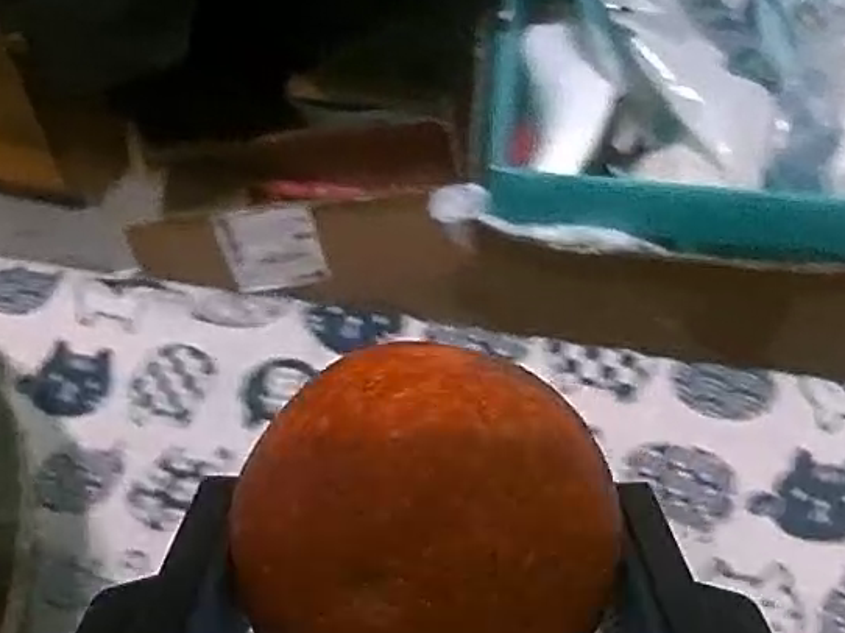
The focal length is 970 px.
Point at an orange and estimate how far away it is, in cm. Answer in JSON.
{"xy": [424, 523], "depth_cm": 9.5}
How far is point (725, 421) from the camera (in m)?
0.339
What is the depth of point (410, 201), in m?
0.735
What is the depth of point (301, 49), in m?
0.870
